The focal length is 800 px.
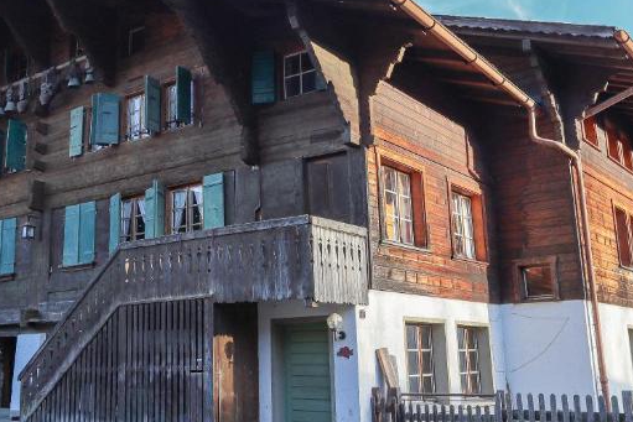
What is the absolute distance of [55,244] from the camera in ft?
55.1

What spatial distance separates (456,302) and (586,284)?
8.01ft

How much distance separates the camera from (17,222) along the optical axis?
57.5 feet

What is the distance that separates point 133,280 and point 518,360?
7.56m

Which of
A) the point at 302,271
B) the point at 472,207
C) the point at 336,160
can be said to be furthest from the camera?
the point at 472,207

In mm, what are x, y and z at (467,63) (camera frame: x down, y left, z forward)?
(-2465, -2507, 13378)

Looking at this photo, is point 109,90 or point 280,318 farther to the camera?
point 109,90

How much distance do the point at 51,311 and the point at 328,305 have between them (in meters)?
7.16

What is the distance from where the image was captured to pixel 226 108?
46.6 ft

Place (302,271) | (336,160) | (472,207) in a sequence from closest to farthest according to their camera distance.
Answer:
(302,271)
(336,160)
(472,207)

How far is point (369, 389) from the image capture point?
38.5 ft

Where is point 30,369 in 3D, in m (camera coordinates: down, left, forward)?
(2.78, 5.02, 13.85)

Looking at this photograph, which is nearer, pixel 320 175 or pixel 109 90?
pixel 320 175

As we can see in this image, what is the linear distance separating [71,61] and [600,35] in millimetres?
10450

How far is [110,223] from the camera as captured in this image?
15.6m

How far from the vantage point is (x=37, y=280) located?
16876mm

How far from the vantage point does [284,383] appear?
12.6 metres

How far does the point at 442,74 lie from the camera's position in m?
14.9

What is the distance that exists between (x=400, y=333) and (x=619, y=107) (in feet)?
31.0

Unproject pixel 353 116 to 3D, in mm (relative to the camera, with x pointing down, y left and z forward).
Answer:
(-1483, -576, 12515)

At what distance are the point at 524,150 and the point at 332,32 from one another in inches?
221

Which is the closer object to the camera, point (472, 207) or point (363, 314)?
point (363, 314)

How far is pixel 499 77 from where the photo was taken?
13899 mm
